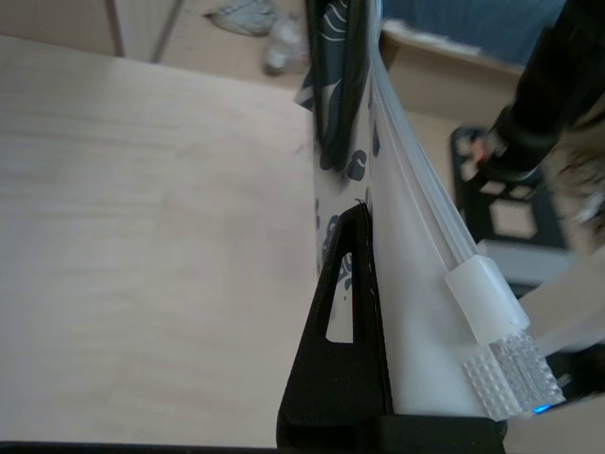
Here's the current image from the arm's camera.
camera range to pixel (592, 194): 143.8 cm.
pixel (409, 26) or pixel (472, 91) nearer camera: Pixel (409, 26).
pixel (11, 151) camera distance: 27.6 cm.
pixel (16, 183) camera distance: 26.4 cm.
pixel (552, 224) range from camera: 54.3 cm.
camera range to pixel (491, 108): 144.4 cm.
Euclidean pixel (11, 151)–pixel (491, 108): 150.8 cm.
